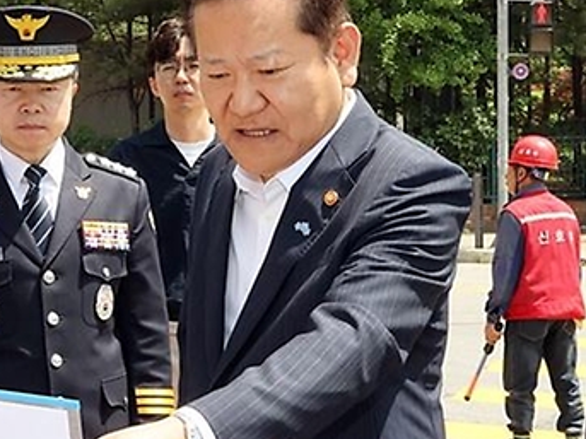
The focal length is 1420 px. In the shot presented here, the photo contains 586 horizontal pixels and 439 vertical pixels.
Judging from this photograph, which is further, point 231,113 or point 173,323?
point 173,323

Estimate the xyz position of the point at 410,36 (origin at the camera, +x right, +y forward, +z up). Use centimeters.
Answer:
(208, 2627, 326)

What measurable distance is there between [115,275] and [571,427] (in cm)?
458

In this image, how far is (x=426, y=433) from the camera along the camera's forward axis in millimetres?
2456

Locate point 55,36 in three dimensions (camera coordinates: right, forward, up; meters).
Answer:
(-0.71, 4.23, 0.54)

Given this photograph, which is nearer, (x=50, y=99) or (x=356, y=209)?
(x=356, y=209)

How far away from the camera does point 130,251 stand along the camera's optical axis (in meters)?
4.15

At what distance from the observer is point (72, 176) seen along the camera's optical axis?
4.16 meters

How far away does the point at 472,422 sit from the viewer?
9.46m

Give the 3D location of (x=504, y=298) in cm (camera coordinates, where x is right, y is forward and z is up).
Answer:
(115, 797, -44)

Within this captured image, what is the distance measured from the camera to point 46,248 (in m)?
4.02

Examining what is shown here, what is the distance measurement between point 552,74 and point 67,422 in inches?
1178

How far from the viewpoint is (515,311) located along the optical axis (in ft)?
26.3

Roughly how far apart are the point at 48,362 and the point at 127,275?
365mm

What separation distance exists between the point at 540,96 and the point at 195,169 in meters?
27.1

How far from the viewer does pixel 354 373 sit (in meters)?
2.20

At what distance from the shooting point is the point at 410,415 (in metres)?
2.42

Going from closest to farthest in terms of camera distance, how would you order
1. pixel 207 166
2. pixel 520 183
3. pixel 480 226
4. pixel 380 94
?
pixel 207 166 → pixel 520 183 → pixel 480 226 → pixel 380 94

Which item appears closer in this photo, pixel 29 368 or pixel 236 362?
pixel 236 362

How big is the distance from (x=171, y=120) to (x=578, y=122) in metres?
25.8

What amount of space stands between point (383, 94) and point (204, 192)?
958 inches

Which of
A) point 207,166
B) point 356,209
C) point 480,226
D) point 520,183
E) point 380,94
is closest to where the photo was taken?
point 356,209

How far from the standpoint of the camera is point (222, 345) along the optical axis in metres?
2.56
